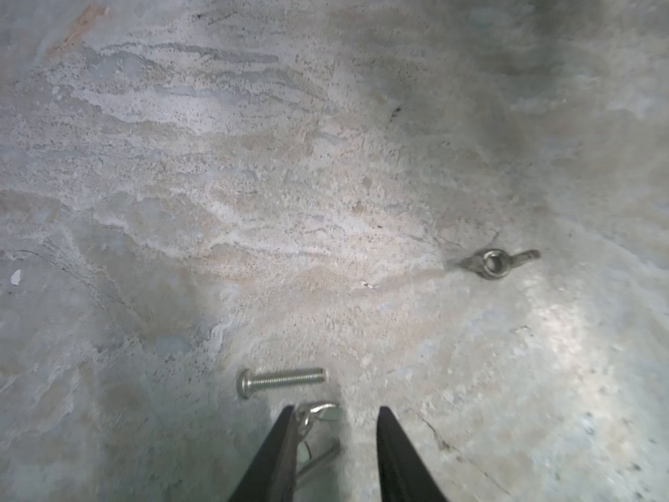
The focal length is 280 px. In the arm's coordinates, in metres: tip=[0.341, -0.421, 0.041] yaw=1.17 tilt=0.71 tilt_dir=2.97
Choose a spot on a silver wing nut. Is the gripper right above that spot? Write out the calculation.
Silver wing nut: at (321, 408)
Spot straight below the gripper: (351, 391)
Gap right in the picture ≈ -0.013 m
Gap up in the picture ≈ -0.007 m
Picture right, in the arm's axes = (cos(yaw), sin(yaw)) = (cos(1.17), sin(1.17)) = (0.390, 0.921)
Picture up, in the arm's axes = (-sin(yaw), cos(yaw)) = (-0.921, 0.390)
Move = gap right · picture right + gap up · picture up = -0.013 · (0.390, 0.921) + (-0.007) · (-0.921, 0.390) = (0.001, -0.015) m
Target = tip + move = (0.341, -0.421) + (0.001, -0.015) = (0.342, -0.436) m
Distance to move = √(0.001² + (-0.015)²) = 0.015 m
Lined up (within 0.02 m)? 0.015 < 0.02, so yes
